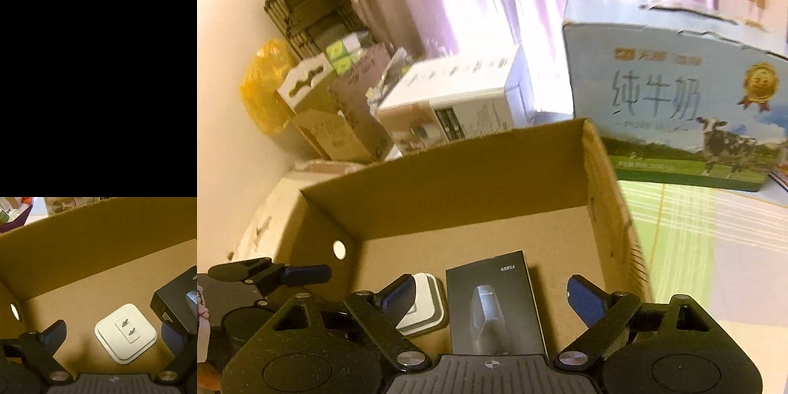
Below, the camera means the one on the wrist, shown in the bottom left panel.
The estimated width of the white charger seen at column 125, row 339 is 6cm.
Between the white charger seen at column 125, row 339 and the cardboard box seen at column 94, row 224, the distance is 13cm.
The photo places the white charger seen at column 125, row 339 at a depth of 20cm.
